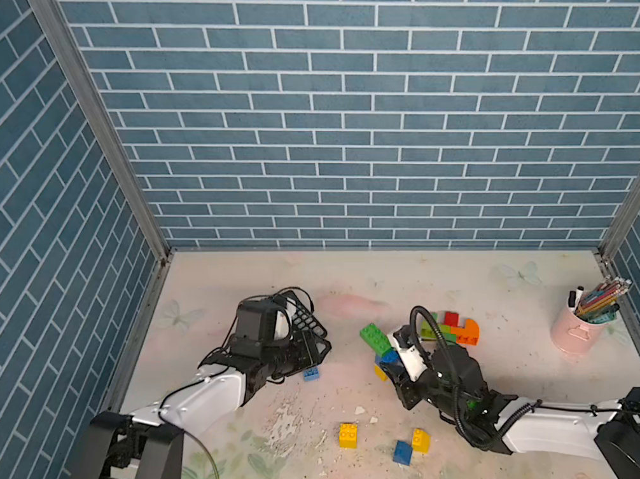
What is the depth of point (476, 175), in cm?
108.9
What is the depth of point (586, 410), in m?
0.559
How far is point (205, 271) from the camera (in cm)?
119.0
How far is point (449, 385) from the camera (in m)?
0.701
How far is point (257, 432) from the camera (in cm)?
92.0
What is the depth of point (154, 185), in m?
1.116
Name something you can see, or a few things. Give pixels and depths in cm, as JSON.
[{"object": "blue lego brick", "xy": [403, 452], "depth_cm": 87.3}, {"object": "yellow lego brick", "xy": [421, 443], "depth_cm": 89.1}, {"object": "yellow lego brick", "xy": [347, 438], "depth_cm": 87.6}, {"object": "coloured pencils bundle", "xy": [598, 305], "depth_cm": 96.8}]
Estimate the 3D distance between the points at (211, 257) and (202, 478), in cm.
57.8
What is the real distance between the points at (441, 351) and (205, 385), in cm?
34.6
